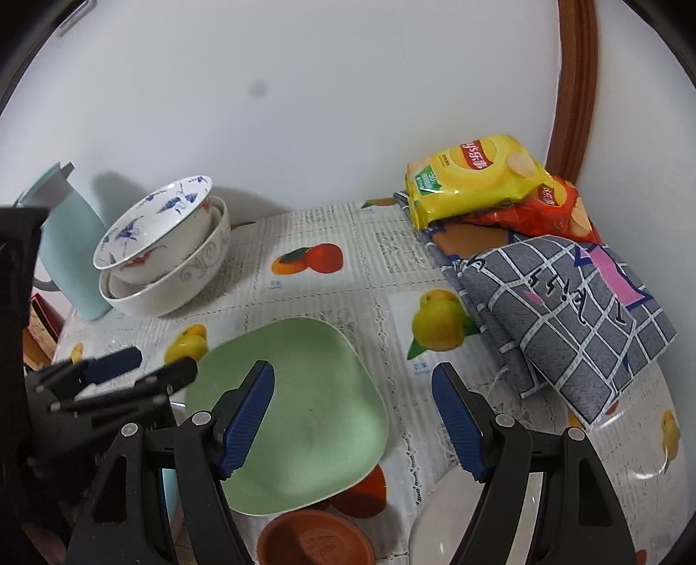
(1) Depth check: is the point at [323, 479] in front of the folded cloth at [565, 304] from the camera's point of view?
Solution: Yes
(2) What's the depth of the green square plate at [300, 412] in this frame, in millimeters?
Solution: I'd say 193 mm.
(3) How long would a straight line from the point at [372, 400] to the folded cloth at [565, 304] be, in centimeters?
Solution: It comes to 20.4 cm.
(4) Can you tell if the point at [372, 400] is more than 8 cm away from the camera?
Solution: Yes
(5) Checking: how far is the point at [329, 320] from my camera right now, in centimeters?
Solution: Roughly 24.7 cm.
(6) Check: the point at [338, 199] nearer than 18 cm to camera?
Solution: No
